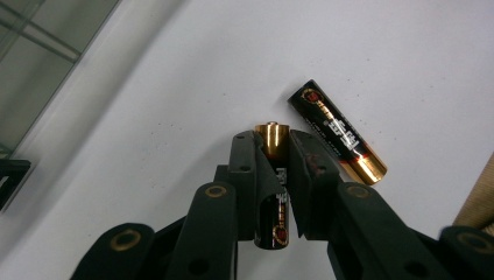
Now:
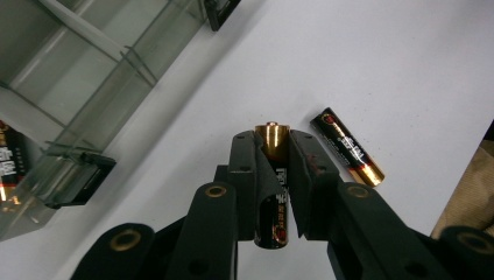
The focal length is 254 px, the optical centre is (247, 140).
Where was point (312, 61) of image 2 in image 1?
[291, 18]
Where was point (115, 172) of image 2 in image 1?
[35, 176]
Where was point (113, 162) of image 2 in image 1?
[27, 166]
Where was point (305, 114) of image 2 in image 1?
[282, 91]
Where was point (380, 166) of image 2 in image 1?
[381, 156]
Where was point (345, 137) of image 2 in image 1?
[334, 119]
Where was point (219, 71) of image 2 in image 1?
[166, 38]
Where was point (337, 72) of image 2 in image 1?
[324, 33]
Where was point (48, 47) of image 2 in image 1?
out of view
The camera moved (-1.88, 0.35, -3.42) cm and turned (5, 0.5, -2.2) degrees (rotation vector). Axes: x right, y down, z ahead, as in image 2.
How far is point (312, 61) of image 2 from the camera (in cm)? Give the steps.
In image 1: (291, 18)
Lens distortion: small
With the camera's turn undone = (291, 18) rotated by (-5, -0.5, 2.2) degrees = (291, 46)
Parallax in x = 291 - 312 = -21 px
Pixels from centre = 291 - 247 = 44 px
Depth = (focal length * move right - pixels from centre * move ahead) / parallax = (254 * (-1.88) - 44 * (-3.42)) / (-21) = (-477.52 - (-150.48)) / (-21) = -327.04 / (-21) = 15.6 cm
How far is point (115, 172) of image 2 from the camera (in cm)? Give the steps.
In image 1: (35, 176)
Lens distortion: small
With the camera's turn undone = (35, 176) rotated by (-5, -0.5, 2.2) degrees = (26, 191)
Parallax in x = 26 - 115 = -89 px
Pixels from centre = 26 - 247 = -221 px
Depth = (focal length * move right - pixels from centre * move ahead) / parallax = (254 * (-1.88) - (-221) * (-3.42)) / (-89) = (-477.52 - 755.82) / (-89) = -1233.34 / (-89) = 13.9 cm
